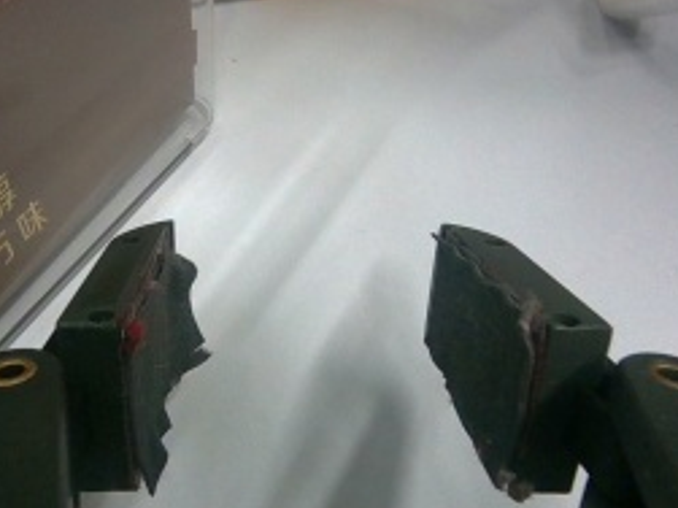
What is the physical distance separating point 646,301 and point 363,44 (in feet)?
0.348

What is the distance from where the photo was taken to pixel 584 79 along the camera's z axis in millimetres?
191

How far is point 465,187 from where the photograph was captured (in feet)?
0.518

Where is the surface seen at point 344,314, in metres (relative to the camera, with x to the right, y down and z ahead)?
(0.001, 0.013, 0.130)

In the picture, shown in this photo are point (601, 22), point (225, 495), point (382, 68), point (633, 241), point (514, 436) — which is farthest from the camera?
point (601, 22)

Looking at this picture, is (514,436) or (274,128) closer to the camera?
(514,436)

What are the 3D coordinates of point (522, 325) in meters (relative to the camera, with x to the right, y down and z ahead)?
(0.022, 0.009, 0.074)

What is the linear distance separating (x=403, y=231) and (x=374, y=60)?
6.4 centimetres

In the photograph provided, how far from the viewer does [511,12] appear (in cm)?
20.7

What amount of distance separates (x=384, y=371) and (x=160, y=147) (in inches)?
2.95

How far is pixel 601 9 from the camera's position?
214 millimetres

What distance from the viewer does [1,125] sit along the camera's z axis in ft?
0.286

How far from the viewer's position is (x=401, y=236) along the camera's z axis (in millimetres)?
145

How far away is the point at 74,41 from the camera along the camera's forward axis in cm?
9.5

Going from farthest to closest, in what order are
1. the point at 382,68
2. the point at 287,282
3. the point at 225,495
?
1. the point at 382,68
2. the point at 287,282
3. the point at 225,495

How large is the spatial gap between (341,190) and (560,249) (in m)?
0.055

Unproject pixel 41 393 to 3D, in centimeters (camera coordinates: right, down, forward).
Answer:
(-3.2, 1.5, 5.9)

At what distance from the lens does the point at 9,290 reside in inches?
4.18

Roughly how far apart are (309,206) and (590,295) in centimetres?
6.8

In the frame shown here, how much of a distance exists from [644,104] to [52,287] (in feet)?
0.571

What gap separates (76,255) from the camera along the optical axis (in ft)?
0.406

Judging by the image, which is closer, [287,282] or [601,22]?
[287,282]
